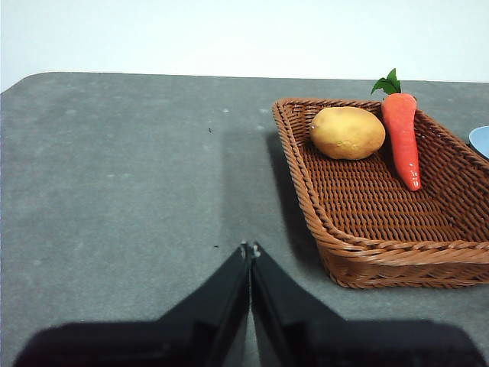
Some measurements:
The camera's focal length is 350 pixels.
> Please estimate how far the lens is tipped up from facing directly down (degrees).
57
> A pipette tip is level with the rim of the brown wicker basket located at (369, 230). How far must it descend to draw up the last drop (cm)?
5.1
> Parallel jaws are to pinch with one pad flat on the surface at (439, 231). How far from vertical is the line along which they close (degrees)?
0
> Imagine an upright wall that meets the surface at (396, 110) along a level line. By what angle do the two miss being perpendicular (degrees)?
31
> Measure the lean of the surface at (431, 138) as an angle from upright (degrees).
24
